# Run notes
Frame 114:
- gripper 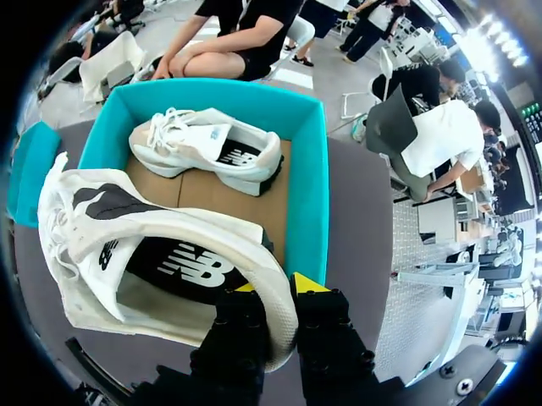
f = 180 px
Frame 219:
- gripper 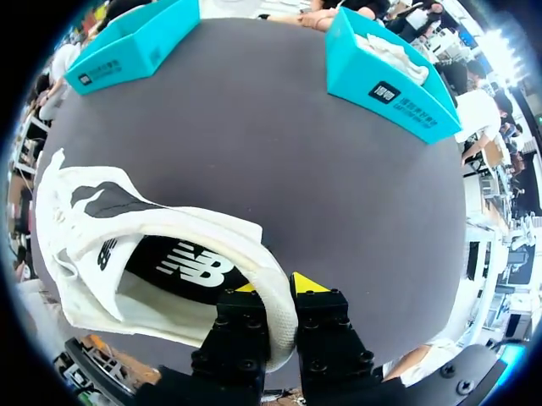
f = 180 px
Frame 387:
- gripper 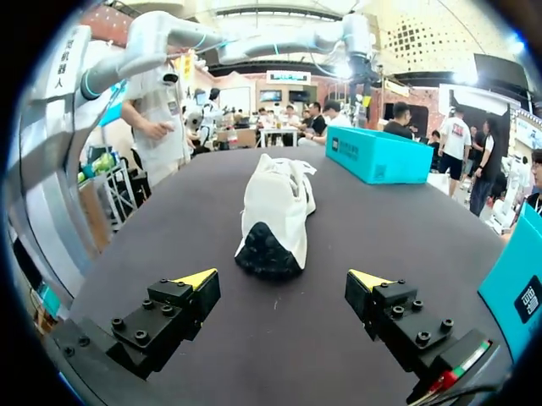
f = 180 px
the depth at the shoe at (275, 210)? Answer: 173 millimetres
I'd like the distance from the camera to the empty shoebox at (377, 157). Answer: 434 millimetres
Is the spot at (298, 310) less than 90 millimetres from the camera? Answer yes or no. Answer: No
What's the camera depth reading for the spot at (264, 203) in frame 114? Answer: 333 millimetres
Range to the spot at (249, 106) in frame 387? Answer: 5736 millimetres
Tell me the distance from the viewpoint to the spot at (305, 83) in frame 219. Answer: 307 millimetres
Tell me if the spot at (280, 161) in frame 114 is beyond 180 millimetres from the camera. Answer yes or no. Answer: Yes
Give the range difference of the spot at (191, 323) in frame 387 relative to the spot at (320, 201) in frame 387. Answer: -319 millimetres
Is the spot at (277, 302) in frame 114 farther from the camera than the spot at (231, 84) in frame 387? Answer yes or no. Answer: No
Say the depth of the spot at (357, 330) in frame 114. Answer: 357 millimetres
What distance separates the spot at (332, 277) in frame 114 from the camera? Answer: 357 millimetres
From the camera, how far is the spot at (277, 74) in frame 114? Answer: 1357 millimetres
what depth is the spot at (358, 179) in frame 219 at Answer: 306 millimetres
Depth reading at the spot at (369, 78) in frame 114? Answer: 1877 millimetres
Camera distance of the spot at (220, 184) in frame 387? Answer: 477 millimetres
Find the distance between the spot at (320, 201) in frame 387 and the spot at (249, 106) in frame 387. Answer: 6669 millimetres
